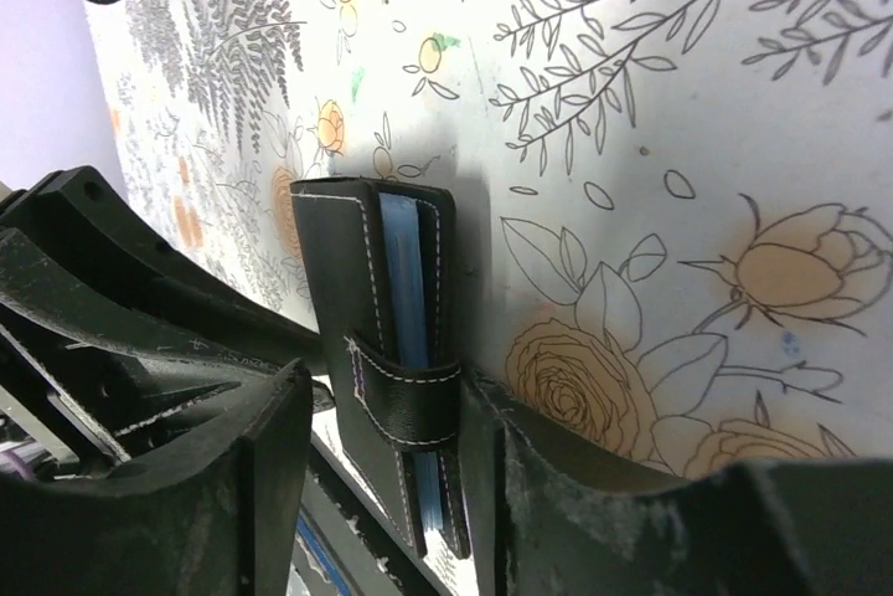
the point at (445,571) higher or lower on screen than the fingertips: Lower.
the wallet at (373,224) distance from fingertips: 4.2 centimetres.
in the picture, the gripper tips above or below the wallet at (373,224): Below.
